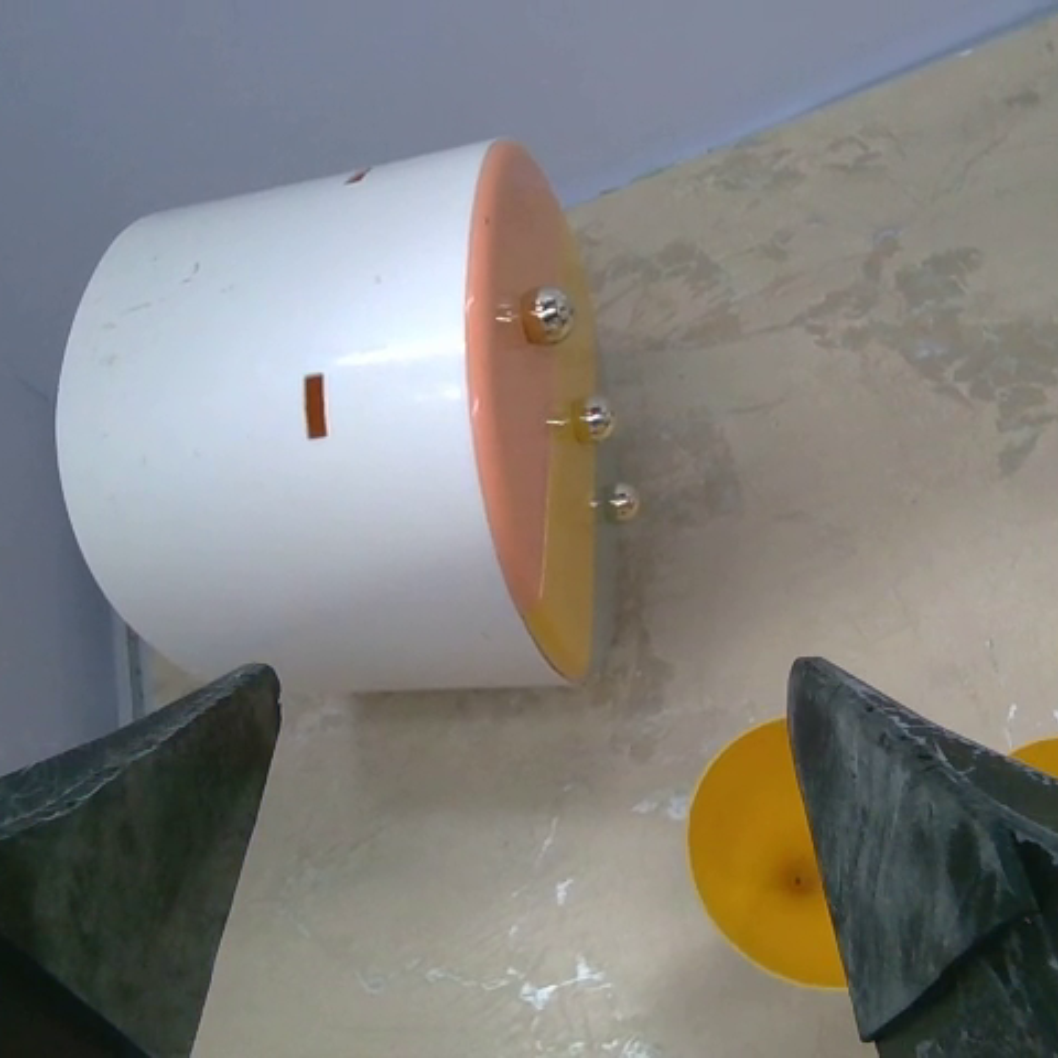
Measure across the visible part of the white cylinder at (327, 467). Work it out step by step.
True size ≈ 21.3 cm
Opposite edges: (320, 179), (333, 688)
Apparent size = √((333 - 320)² + (688 - 179)²) = 509 px
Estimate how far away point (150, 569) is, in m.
0.32
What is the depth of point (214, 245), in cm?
33.1
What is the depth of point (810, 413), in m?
0.53
